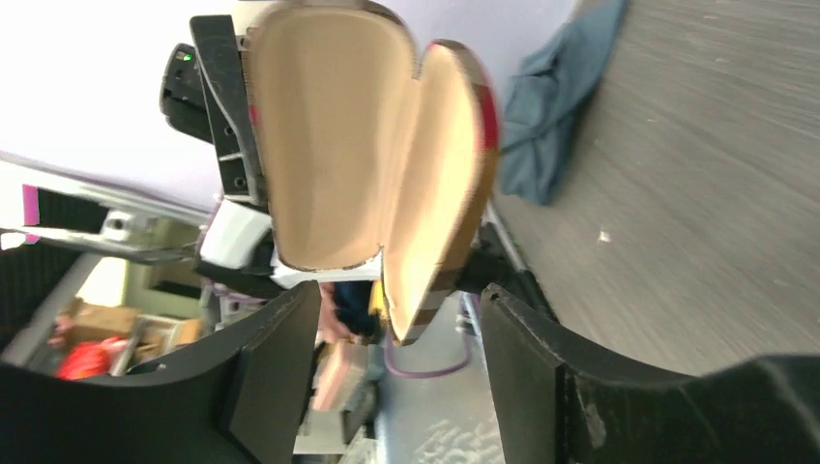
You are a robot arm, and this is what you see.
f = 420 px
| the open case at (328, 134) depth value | 177 millimetres |
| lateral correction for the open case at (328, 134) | Left |
